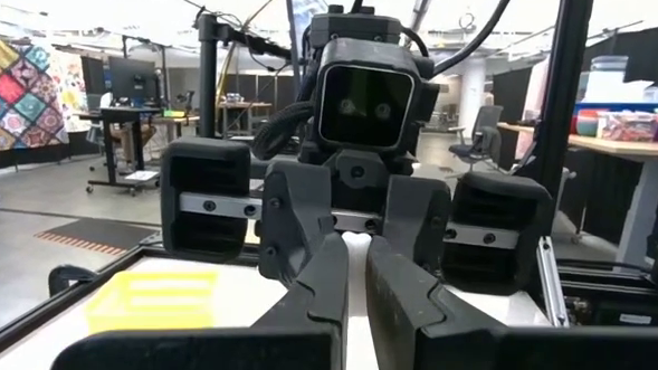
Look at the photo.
Q: How much farther into the scene does the spot at <286, 252> lie than the spot at <397, 354>?
A: ~0.09 meters
Q: How much farther into the scene does the spot at <160, 18> lie than the spot at <647, 46>?
A: ~2.34 meters
Q: How much farther into the scene does the spot at <455, 89> lie than the spot at <509, 102>?
A: ~0.72 meters
Q: What distance separates the spot at <388, 238> from the camera?
A: ~0.16 meters
